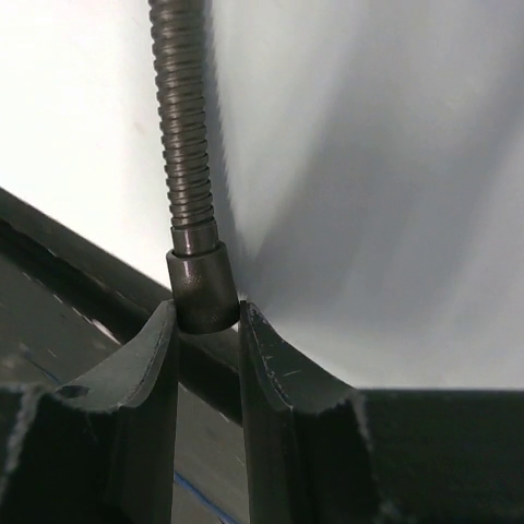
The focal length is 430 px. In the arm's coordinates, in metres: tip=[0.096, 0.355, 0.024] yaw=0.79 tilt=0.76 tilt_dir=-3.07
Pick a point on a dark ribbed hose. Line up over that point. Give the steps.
Dark ribbed hose: at (177, 19)
Where the gripper would land: (211, 313)
Offset right in the image ≈ -0.008 m
Offset up in the image ≈ 0.091 m
Image right, in the arm's axes = (cos(yaw), sin(yaw)) = (cos(0.79), sin(0.79)) = (0.704, 0.710)
Image up, in the arm's axes = (-sin(yaw), cos(yaw)) = (-0.710, 0.704)
Move = offset right × image right + offset up × image up = -0.008 × (0.704, 0.710) + 0.091 × (-0.710, 0.704) = (-0.070, 0.058) m
New position = tip + move = (0.096, 0.355) + (-0.070, 0.058) = (0.026, 0.413) m
Length of the move = √((-0.070)² + 0.058²) = 0.091 m
Already lined up (within 0.02 m)? 0.091 ≥ 0.02, so no
